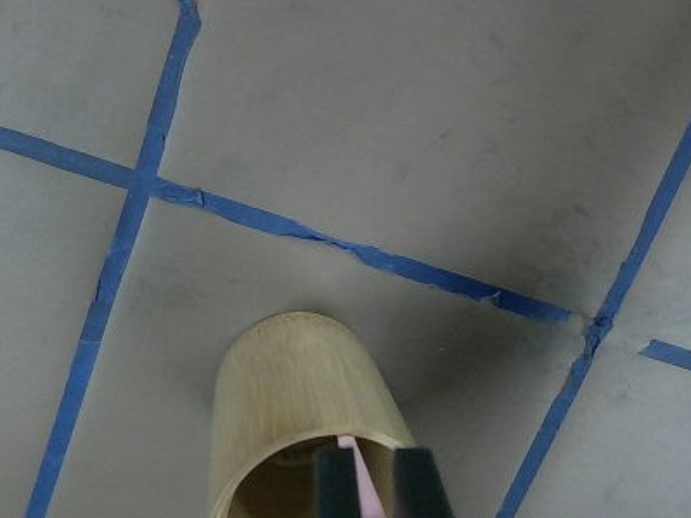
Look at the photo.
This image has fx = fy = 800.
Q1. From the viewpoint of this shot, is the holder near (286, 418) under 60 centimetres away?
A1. yes

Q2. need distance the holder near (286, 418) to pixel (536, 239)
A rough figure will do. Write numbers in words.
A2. sixteen centimetres

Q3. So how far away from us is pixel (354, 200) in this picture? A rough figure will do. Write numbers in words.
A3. thirty-seven centimetres

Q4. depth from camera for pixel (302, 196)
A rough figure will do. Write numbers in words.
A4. thirty-seven centimetres

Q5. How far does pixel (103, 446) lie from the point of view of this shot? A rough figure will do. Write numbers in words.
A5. forty centimetres

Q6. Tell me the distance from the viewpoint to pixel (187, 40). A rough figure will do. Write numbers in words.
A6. thirty-four centimetres

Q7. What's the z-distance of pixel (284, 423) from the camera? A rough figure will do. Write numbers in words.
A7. twenty-nine centimetres

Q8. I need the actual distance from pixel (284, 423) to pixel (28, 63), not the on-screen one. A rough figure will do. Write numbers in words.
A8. nineteen centimetres

